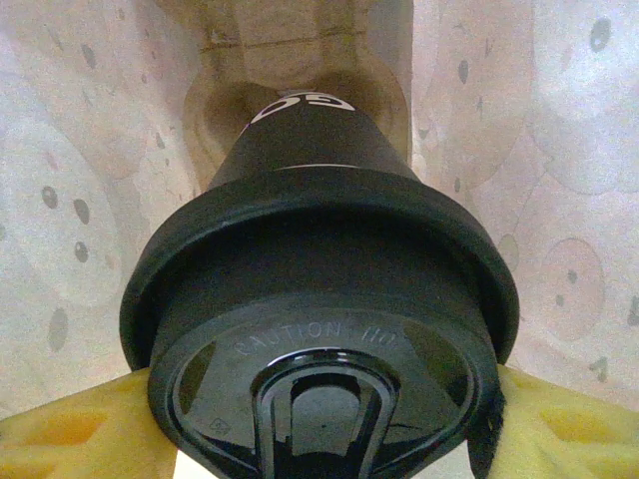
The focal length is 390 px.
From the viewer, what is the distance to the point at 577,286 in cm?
9.1

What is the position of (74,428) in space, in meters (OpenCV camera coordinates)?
(-0.043, 0.034, 0.070)

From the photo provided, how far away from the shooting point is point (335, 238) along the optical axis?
2.65 inches

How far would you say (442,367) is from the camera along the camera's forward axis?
2.84 inches

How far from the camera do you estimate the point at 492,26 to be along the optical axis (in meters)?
0.11

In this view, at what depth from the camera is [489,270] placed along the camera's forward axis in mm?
76

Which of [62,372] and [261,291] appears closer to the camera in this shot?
[261,291]

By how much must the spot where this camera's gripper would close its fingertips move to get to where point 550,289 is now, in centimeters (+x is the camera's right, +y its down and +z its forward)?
(6.0, -2.2, 0.9)

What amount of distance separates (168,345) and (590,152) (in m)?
0.09

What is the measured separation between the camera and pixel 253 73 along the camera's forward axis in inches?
6.73

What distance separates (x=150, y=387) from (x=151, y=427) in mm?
11

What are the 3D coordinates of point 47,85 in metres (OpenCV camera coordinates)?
(-0.073, -0.042, 0.105)

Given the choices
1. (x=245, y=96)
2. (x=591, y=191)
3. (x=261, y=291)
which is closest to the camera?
(x=261, y=291)

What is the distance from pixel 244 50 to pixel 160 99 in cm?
4.1

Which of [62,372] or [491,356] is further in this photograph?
[62,372]

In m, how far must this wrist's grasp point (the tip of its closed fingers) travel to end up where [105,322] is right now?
0.07

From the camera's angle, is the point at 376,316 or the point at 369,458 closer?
the point at 376,316

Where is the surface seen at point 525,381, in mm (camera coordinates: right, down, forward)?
(43, 29, 80)

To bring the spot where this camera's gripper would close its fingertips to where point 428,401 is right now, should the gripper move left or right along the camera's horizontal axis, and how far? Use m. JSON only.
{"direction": "right", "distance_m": 0.021}

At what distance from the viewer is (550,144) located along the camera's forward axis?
0.307ft

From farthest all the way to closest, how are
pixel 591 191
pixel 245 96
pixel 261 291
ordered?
pixel 245 96 → pixel 591 191 → pixel 261 291

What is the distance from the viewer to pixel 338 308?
6.2 cm

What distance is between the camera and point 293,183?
6.9 cm

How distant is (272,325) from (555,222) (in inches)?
2.97

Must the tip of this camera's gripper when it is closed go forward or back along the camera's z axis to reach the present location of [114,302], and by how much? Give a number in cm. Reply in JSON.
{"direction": "forward", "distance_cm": 2.4}

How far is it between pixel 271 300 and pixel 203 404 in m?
0.03

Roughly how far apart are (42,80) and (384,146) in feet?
0.31
